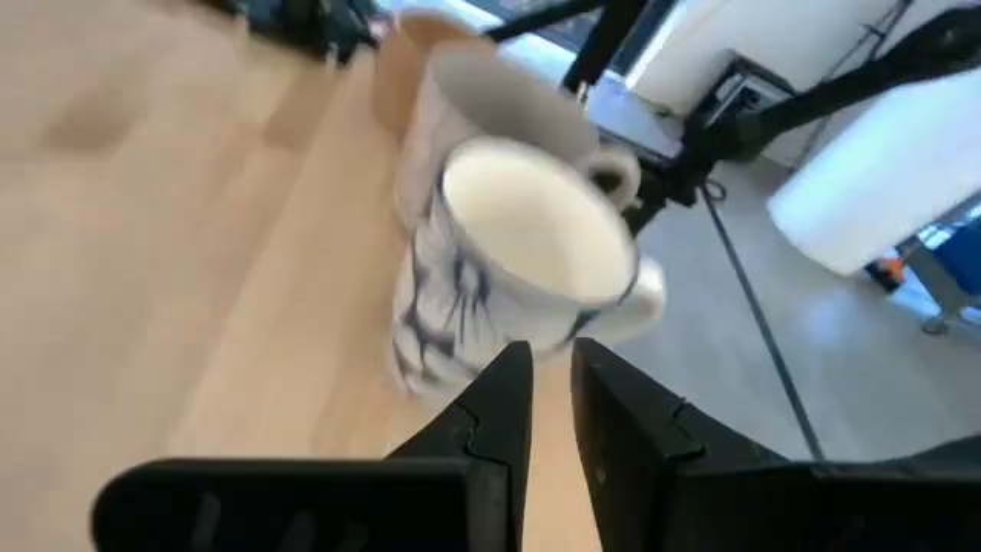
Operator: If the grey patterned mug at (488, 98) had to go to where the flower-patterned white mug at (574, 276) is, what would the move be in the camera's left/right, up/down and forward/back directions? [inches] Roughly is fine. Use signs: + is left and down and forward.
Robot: [-1, 4, -4]
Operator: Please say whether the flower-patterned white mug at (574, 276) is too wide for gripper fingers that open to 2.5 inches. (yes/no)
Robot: yes
